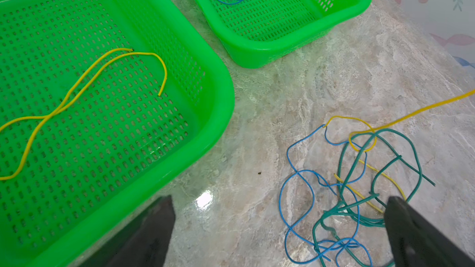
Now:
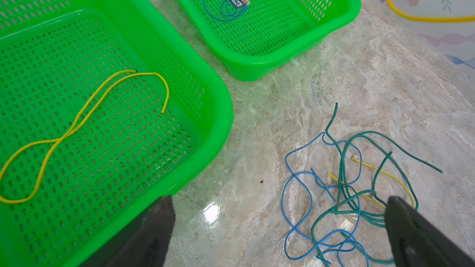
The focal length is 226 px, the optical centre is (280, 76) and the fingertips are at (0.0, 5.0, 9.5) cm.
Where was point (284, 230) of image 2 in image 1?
[280, 224]
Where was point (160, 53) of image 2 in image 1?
[160, 32]
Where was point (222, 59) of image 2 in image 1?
[225, 43]
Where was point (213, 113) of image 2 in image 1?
[213, 99]
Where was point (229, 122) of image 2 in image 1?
[229, 109]
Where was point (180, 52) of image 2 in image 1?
[180, 31]
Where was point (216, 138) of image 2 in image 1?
[214, 125]
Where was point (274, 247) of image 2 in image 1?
[269, 240]
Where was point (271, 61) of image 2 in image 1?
[276, 48]
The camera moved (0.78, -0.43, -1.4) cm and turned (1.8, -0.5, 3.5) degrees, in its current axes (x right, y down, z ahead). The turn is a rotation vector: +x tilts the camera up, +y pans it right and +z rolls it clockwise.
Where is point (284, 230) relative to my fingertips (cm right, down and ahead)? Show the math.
Match in image 1: (280, 224)
Lens distortion: small
With the camera's turn undone = (280, 224) rotated by (-1.8, 0.5, -3.5) degrees = (291, 234)
Parallax in x = 291 − 284 = 7 px, too small to triangulate
Depth by eye ≈ 26.5 cm
Right of the camera ≈ 0.4 cm
Down from the camera ≈ 16.9 cm
Offset = (right, down, depth) − fingertips = (0.4, 16.9, 26.5) − (0.0, 5.0, 9.5) = (0.4, 11.9, 17.0) cm
Is that point where the fingertips would close? no
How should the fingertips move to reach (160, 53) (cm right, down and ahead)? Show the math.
Match in image 1: (160, 32)
Lens distortion: small
With the camera's turn undone = (160, 32) rotated by (-1.8, 0.5, -3.5) degrees = (161, 47)
Parallax in y = 47 − 53 = -6 px, too small to triangulate
Depth by eye ≈ 28.9 cm
Right of the camera = (x − centre x) × depth / focal length = (160 − 280) × 28.9 / 226 = -15.3 cm
Down from the camera = (y − centre y) × depth / focal length = (53 − 76) × 28.9 / 226 = -2.9 cm
Offset = (right, down, depth) − fingertips = (-15.3, -2.9, 28.9) − (0.0, 5.0, 9.5) = (-15.3, -7.9, 19.4) cm
Is that point where the fingertips would close? no
